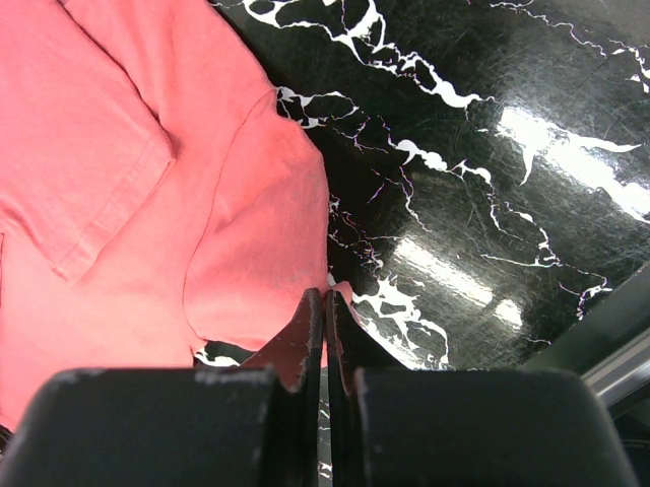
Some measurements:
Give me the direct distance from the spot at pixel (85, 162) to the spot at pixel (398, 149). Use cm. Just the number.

20.8

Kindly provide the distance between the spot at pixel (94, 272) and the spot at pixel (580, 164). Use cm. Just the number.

34.2

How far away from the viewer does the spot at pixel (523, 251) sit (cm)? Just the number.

22.0

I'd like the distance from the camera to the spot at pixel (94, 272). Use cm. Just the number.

31.9

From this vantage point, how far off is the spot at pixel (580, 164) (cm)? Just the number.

19.3

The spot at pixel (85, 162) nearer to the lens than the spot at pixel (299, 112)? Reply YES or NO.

NO

